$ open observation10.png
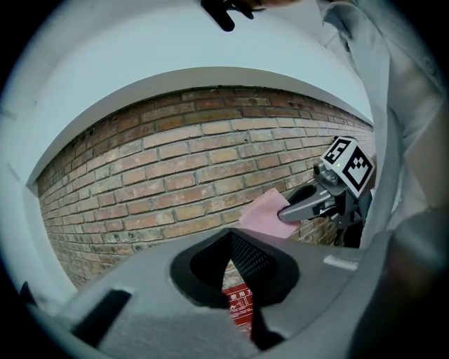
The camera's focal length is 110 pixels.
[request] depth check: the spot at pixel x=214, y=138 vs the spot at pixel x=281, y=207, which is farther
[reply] the spot at pixel x=214, y=138
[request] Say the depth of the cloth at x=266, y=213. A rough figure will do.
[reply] roughly 0.19 m
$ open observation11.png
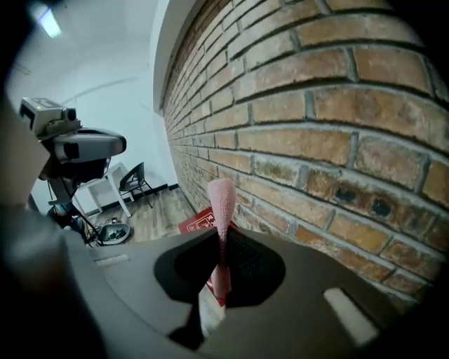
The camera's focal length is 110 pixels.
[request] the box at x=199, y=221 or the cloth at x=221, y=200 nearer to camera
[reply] the cloth
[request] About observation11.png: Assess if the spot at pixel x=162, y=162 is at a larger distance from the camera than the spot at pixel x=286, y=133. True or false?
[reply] true
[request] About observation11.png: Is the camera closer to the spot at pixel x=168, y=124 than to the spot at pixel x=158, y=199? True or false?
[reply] true
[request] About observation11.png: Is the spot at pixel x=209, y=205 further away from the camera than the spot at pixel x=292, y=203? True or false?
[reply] true
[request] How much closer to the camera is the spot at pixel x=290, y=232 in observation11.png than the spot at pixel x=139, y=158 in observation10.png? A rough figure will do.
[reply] 0.14 m
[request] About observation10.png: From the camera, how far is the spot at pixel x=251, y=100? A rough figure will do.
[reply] roughly 0.43 m
